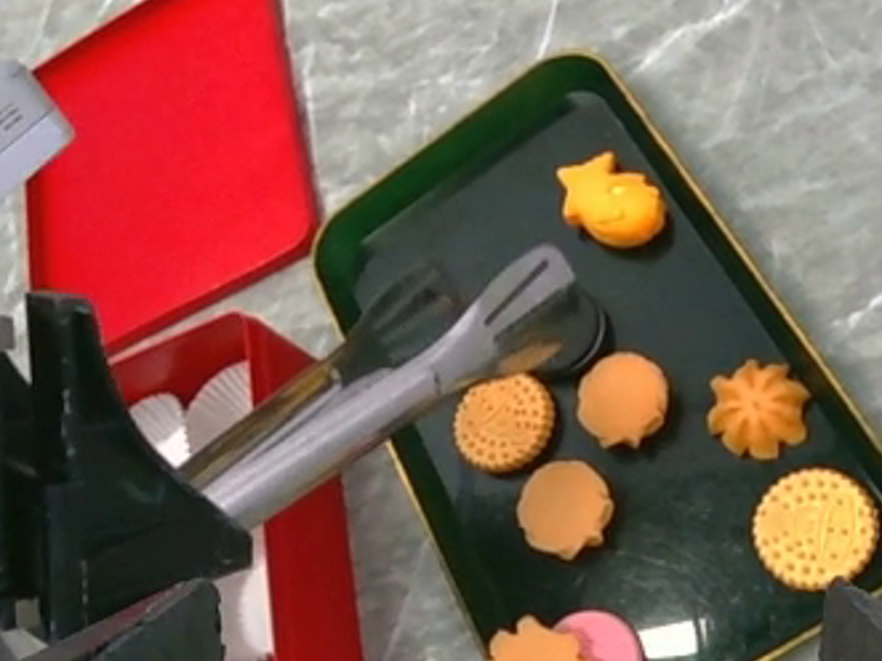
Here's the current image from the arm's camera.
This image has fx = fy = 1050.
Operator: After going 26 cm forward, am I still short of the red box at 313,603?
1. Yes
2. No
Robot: 2.
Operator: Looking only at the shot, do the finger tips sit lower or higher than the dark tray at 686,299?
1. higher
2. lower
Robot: 2.
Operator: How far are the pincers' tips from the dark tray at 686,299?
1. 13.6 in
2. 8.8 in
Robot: 1.
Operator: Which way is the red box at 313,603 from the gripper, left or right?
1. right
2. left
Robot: 2.
